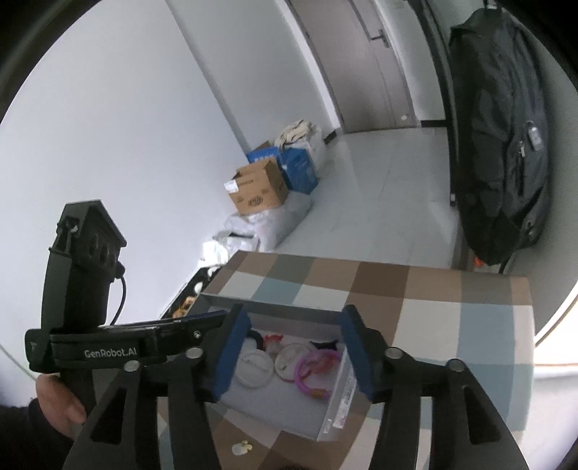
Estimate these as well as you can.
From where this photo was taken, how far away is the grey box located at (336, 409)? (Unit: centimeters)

around 12.0 cm

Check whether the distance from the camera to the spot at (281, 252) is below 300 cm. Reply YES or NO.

YES

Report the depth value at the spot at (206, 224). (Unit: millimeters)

around 1127 mm

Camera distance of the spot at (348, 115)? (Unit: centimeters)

around 206.9 cm

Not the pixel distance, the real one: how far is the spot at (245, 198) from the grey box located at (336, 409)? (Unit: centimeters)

around 112.6 cm

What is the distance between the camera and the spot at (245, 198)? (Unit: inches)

around 44.8 in

